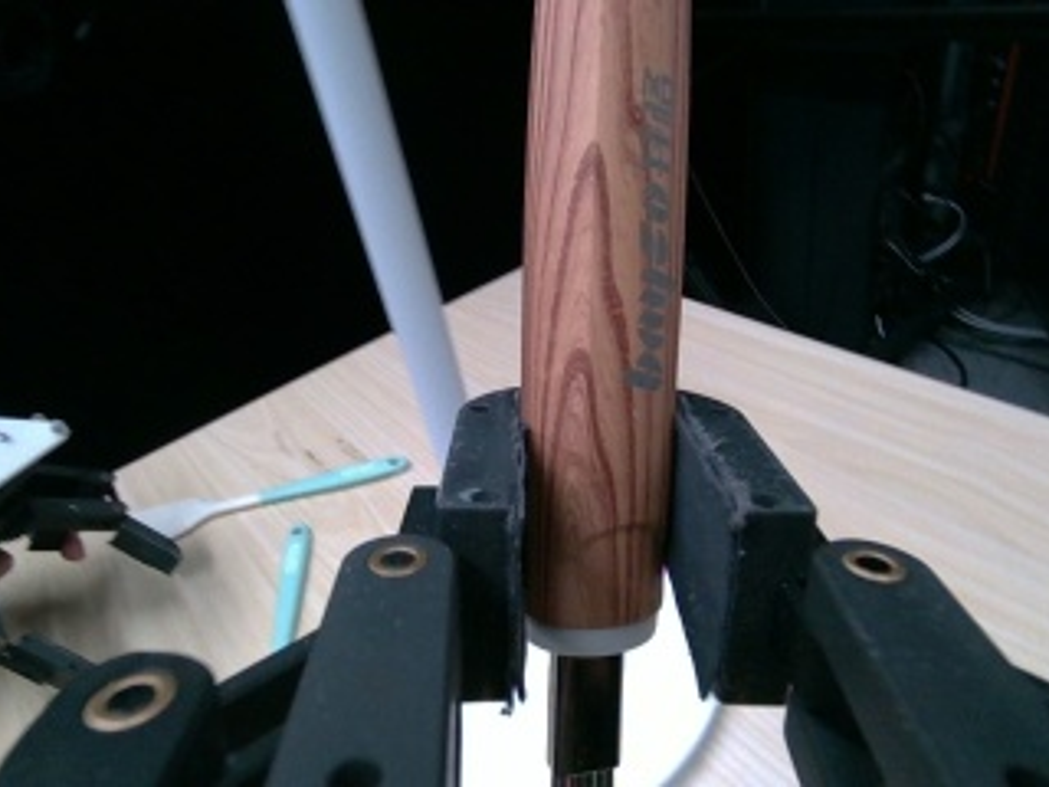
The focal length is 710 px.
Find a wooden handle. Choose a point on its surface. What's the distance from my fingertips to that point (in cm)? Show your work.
Where the fingertips would meet: at (579, 448), depth ≈ 11.2 cm
Wooden handle: at (608, 80), depth ≈ 8.5 cm
Ahead = object depth − fingertip depth = 8.5 − 11.2 = -2.7 cm
Right of the fingertips ≈ 0.1 cm
Down from the fingertips ≈ -4.6 cm
Distance = √(ahead² + right² + down²) = √((-2.7)² + 0.1² + (-4.6)²) = 5.3 cm
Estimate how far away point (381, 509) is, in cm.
46.2
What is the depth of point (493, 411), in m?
0.10
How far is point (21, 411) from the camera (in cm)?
102.5
